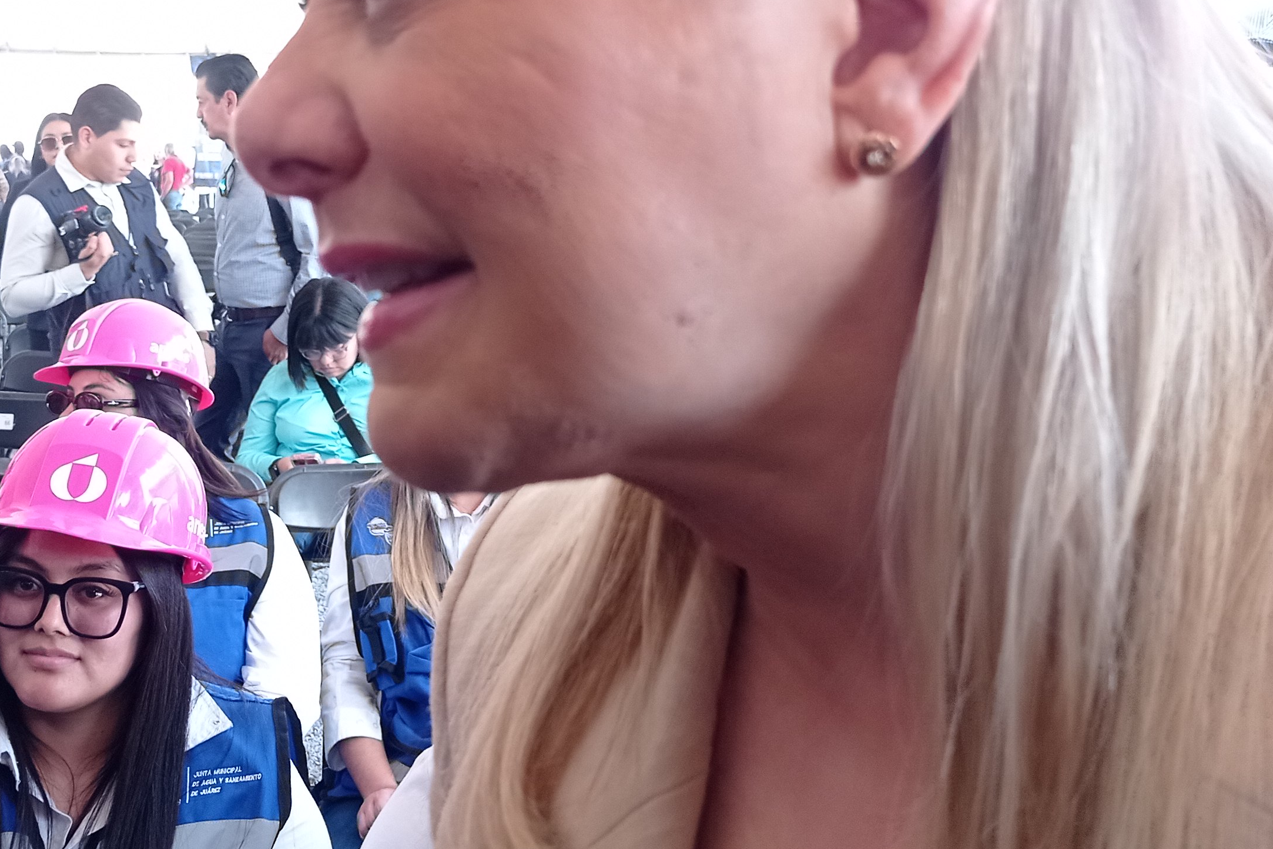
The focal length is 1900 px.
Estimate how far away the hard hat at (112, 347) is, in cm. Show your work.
Opposite edges: (35, 371), (213, 400)
Actual span ~ 26.0 cm
Apparent span = sqrt((213 - 35)**2 + (400 - 371)**2) = 180 px
Distance from the camera = focal length * actual span / apparent span = 1900 * 26.0 / 180 = 274.4 cm
